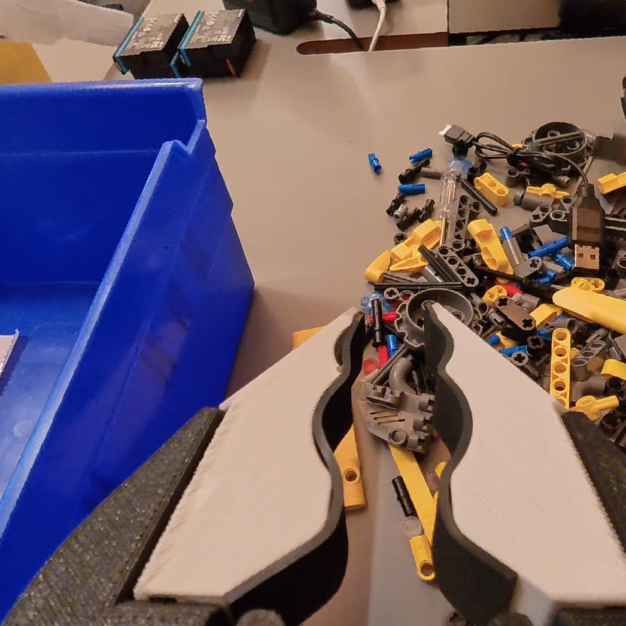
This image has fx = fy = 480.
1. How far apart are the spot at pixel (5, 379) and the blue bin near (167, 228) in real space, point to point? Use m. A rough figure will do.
Roughly 0.15 metres in a straight line.
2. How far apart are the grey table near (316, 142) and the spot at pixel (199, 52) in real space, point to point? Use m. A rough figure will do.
Roughly 0.12 metres in a straight line.
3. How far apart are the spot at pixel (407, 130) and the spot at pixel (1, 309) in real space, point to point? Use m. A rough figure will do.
Roughly 0.26 metres in a straight line.
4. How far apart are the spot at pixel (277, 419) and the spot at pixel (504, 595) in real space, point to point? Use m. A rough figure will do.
Roughly 0.05 metres in a straight line.
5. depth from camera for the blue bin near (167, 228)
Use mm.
It's roughly 174 millimetres from the lens.
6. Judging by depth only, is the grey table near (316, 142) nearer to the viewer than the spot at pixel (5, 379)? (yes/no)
No
